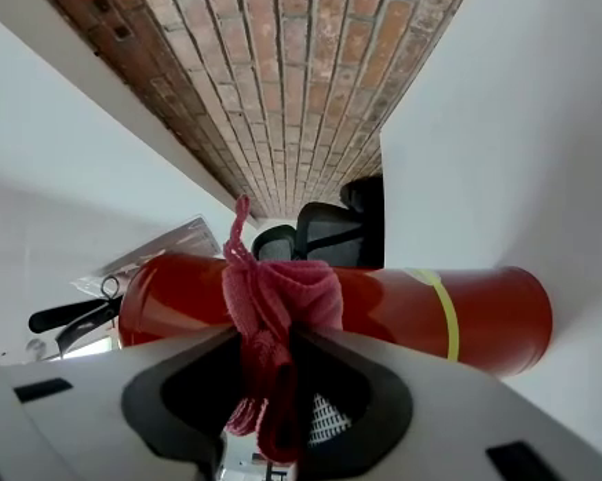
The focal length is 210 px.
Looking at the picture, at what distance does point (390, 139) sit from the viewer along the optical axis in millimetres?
532

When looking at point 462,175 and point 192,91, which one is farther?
point 192,91

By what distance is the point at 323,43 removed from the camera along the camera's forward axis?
307mm

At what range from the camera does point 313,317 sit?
110 mm

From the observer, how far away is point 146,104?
17.34 inches

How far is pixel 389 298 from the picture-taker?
0.488 feet

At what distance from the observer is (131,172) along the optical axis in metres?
0.62

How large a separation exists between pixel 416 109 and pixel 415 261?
1.093 feet

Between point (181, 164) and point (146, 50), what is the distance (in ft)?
1.36

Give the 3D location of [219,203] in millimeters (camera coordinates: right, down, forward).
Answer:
(-478, -217, 1147)

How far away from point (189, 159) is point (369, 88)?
67.3cm

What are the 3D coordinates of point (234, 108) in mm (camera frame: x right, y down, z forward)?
(-185, -386, 512)

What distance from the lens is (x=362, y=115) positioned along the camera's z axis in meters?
0.53

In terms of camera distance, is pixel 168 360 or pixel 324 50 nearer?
pixel 168 360

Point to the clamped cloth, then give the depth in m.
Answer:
(277, 297), 0.104 m

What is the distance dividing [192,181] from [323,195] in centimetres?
87.5

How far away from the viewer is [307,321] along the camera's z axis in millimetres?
108

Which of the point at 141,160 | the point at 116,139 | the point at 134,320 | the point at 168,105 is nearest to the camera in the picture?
the point at 134,320
